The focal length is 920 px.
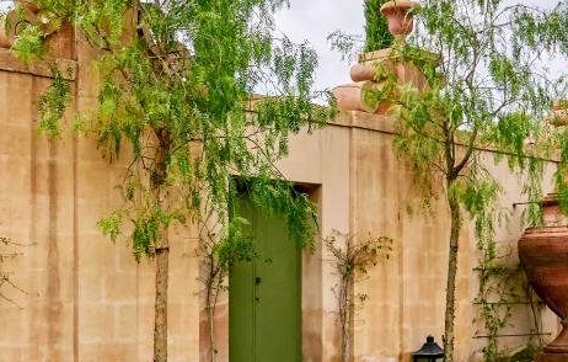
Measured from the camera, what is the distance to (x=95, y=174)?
234 inches

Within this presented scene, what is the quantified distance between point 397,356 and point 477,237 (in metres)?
1.29

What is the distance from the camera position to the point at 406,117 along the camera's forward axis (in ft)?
24.1

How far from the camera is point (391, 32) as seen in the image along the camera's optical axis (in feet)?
26.3

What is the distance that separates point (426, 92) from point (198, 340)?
264cm

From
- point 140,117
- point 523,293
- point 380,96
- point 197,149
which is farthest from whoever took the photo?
point 523,293

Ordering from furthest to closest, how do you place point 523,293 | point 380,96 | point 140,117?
1. point 523,293
2. point 380,96
3. point 140,117

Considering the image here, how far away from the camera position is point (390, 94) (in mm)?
7731

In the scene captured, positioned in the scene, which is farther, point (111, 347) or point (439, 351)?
point (439, 351)

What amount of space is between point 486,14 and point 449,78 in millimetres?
615

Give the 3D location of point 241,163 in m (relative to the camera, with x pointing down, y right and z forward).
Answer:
(-0.11, -0.26, 5.74)

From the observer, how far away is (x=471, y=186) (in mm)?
7617

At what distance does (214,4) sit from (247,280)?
248cm

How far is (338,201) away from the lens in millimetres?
7520

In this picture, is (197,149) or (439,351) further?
(439,351)

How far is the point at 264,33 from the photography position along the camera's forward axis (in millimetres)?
5636

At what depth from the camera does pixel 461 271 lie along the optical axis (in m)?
8.71

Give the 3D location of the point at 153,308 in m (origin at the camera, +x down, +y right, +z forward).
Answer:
(0.84, -0.86, 6.21)

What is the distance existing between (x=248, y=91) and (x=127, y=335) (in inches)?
69.7

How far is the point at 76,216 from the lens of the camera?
5.86 metres

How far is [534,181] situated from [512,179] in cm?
146

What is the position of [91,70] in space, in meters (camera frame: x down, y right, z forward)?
(-0.68, -1.17, 5.87)

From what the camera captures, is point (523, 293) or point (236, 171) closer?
point (236, 171)
